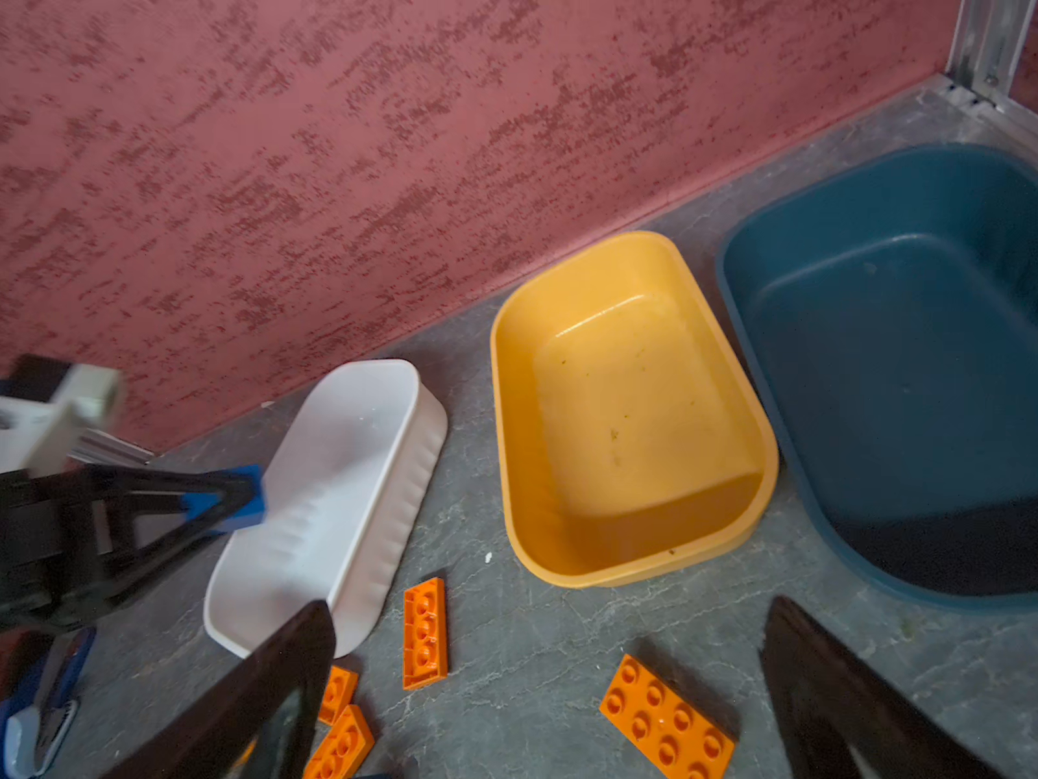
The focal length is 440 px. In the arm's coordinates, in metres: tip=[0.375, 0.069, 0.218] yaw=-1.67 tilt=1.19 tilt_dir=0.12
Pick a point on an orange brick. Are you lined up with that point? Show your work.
Orange brick: pixel (685, 744)
Going straight down, the gripper lands at: (718, 698)
Offset right in the image ≈ -0.017 m
Offset up in the image ≈ -0.019 m
Image right, in the arm's axes = (cos(yaw), sin(yaw)) = (cos(-1.67), sin(-1.67)) = (-0.099, -0.995)
Image up, in the arm's axes = (-sin(yaw), cos(yaw)) = (0.995, -0.099)
Move = offset right × image right + offset up × image up = -0.017 × (-0.099, -0.995) + (-0.019) × (0.995, -0.099) = (-0.017, 0.019) m
New position = tip + move = (0.375, 0.069) + (-0.017, 0.019) = (0.358, 0.088) m
Distance to move = √((-0.017)² + 0.019²) = 0.025 m
Lined up (within 0.02 m)? 0.025 ≥ 0.02, so no
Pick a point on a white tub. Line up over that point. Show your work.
White tub: pixel (351, 466)
Going straight down, the gripper lands at: (718, 698)
Offset right in the image ≈ -0.328 m
Offset up in the image ≈ 0.206 m
Image right, in the arm's axes = (cos(yaw), sin(yaw)) = (cos(-1.67), sin(-1.67)) = (-0.099, -0.995)
Image up, in the arm's axes = (-sin(yaw), cos(yaw)) = (0.995, -0.099)
Move = offset right × image right + offset up × image up = -0.328 × (-0.099, -0.995) + 0.206 × (0.995, -0.099) = (0.237, 0.306) m
New position = tip + move = (0.375, 0.069) + (0.237, 0.306) = (0.612, 0.375) m
Distance to move = √(0.237² + 0.306²) = 0.387 m
Lined up already (within 0.02 m)? 0.387 ≥ 0.02, so no
